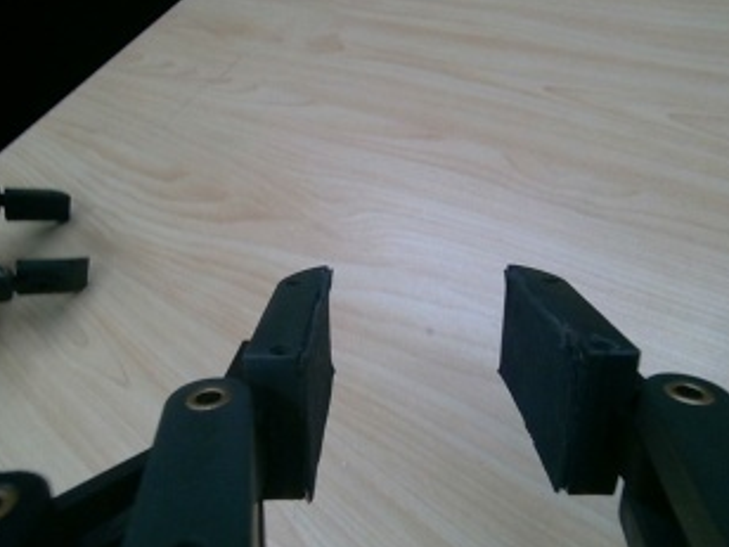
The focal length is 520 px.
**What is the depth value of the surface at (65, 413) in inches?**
11.2 in

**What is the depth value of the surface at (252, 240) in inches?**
12.5 in

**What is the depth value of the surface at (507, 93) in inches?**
13.0 in

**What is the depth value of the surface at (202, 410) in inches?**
2.6 in

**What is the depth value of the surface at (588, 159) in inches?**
11.2 in

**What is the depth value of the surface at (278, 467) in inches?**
3.0 in

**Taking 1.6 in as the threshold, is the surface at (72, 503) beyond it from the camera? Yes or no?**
yes

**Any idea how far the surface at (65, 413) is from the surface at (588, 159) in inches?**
12.7 in

